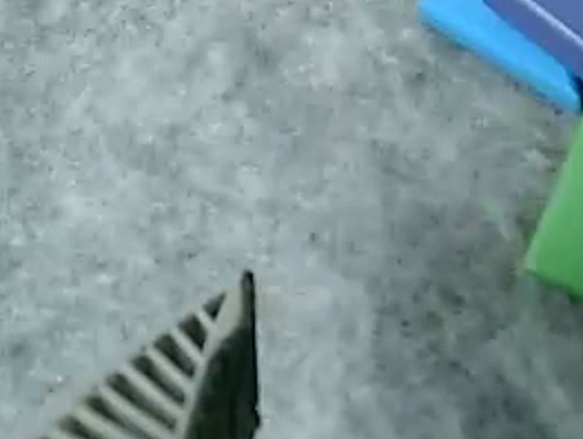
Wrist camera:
Question: What's the distance from my viewpoint to the surface at <65, 74>?
Options: 191 millimetres | 90 millimetres | 405 millimetres
Answer: 191 millimetres

Question: is the surface at <200, 36> closer than 110 millimetres to the camera
Options: Yes | No
Answer: No

Question: From where this photo was taken, how far away is the surface at <267, 72>?
Options: 553 millimetres | 174 millimetres | 310 millimetres
Answer: 174 millimetres

Question: If I'm looking through this camera, how far away is the surface at <444, 116>?
Options: 247 millimetres | 158 millimetres
Answer: 158 millimetres

Question: How far is the surface at <420, 151> from me, looking through this camera?
Options: 345 millimetres | 157 millimetres
Answer: 157 millimetres

Question: Let me check the distance from the surface at <21, 289> to the surface at <65, 74>.
Options: 42 millimetres | 19 millimetres
Answer: 42 millimetres

